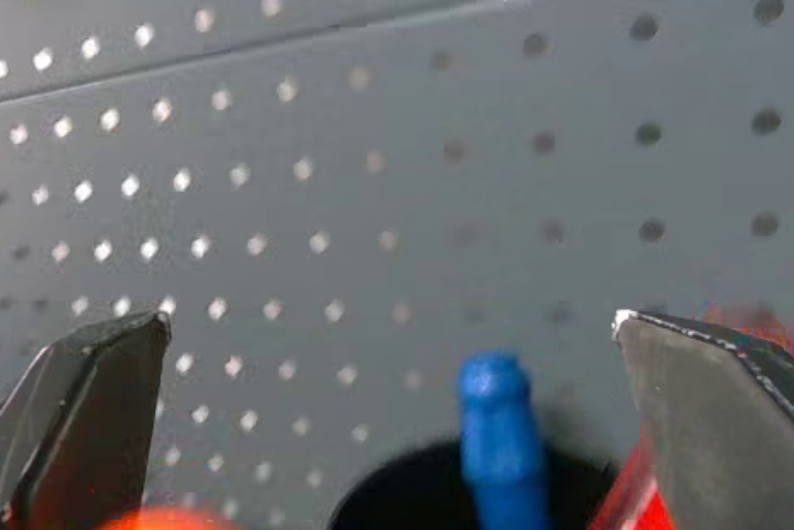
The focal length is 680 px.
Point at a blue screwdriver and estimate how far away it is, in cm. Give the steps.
Position in the image: (504, 462)
Edge pixels: (476, 510), (546, 494)
Size in pixels = √((546 − 476)² + (510 − 494)²) = 72 px
Physical size ≈ 1.8 cm
Depth = focal length × physical size ÷ size in pixels = 680 × 1.8 ÷ 72 = 17.0 cm
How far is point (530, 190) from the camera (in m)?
0.186
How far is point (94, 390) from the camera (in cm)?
7.7
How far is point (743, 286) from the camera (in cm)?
17.1
